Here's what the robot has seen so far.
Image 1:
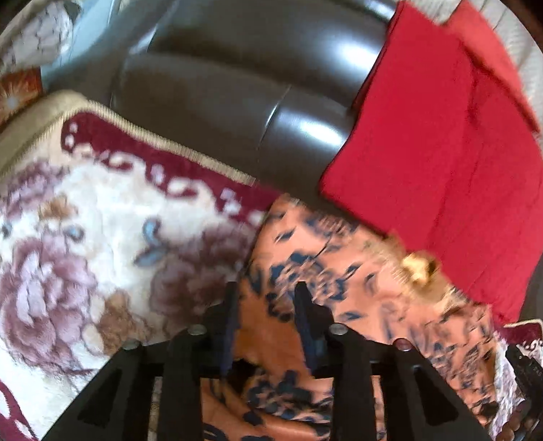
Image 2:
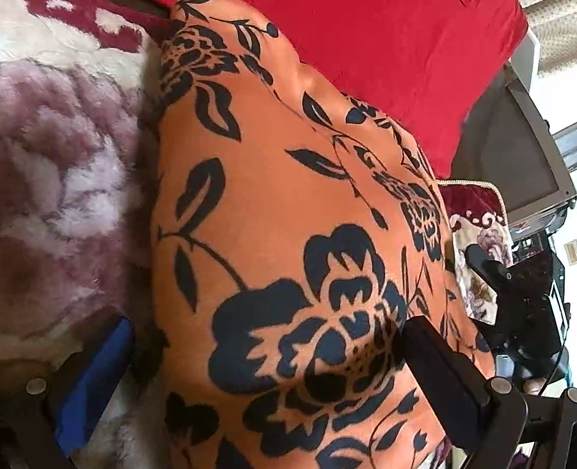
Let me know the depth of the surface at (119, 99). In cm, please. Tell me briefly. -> Depth: 13.0 cm.
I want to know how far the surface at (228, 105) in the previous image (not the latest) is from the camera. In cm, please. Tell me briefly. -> Somewhere near 30.5 cm.
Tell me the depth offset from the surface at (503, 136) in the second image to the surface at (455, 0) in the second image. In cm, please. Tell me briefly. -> Just about -45.2 cm.
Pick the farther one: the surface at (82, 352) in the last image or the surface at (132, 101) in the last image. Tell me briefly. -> The surface at (132, 101) in the last image is farther.
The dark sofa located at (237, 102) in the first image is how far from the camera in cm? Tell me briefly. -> About 30.4 cm.
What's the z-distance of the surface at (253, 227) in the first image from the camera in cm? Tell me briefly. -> Somewhere near 24.7 cm.
